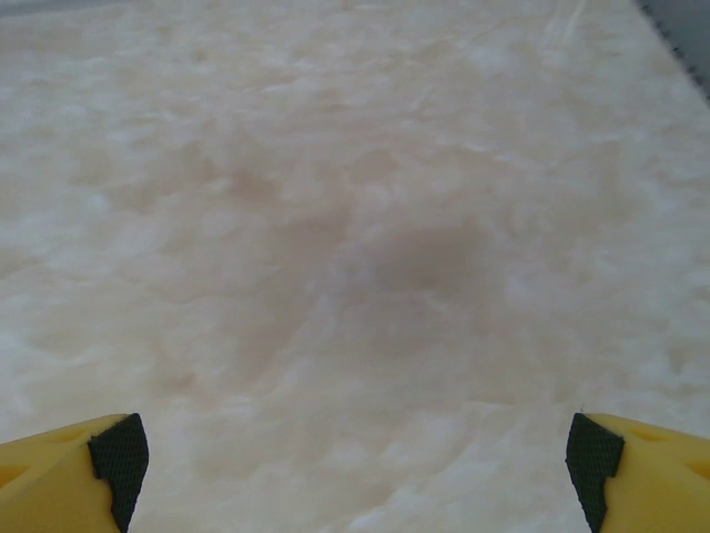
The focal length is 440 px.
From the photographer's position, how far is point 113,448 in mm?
83

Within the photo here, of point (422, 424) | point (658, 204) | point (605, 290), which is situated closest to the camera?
point (422, 424)

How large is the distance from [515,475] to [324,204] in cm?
18.9

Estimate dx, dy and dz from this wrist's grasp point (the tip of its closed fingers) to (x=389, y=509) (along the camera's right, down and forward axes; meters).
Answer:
(0.016, 0.079, 0.115)

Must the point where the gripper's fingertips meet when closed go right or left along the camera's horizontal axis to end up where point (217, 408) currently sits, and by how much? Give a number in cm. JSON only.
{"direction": "left", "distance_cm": 7.3}

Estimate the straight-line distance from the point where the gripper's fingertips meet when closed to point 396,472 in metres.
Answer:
0.140

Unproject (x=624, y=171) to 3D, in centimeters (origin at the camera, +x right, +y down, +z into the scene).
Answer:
(18.3, -6.8, 29.4)

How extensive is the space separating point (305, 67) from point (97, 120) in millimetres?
161

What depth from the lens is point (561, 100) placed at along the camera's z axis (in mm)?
323

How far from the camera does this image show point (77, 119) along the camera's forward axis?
1.052 feet

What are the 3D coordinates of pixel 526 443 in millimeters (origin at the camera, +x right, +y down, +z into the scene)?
(87, 88, 220)

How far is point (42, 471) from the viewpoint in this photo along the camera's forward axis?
0.067m

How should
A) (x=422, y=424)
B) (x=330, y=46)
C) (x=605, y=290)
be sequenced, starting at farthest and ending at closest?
(x=330, y=46), (x=605, y=290), (x=422, y=424)

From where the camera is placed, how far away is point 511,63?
0.340 meters

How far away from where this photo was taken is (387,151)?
303 millimetres

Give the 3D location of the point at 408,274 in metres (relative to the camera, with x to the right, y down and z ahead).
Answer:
(0.032, 0.002, 0.262)

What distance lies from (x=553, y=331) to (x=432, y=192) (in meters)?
0.114

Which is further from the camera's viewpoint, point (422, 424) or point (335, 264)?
point (335, 264)

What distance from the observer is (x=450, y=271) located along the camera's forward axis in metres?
0.263

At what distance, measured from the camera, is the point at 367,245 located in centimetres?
27.1

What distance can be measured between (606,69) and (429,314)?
0.253 meters

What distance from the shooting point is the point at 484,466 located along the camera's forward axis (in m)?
0.216

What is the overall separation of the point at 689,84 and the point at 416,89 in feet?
0.681

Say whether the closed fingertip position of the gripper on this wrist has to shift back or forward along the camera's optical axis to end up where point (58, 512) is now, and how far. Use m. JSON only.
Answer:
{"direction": "back", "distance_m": 0.025}

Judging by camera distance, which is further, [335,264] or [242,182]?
[242,182]

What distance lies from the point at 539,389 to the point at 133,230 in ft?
0.857

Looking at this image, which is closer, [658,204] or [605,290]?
[605,290]
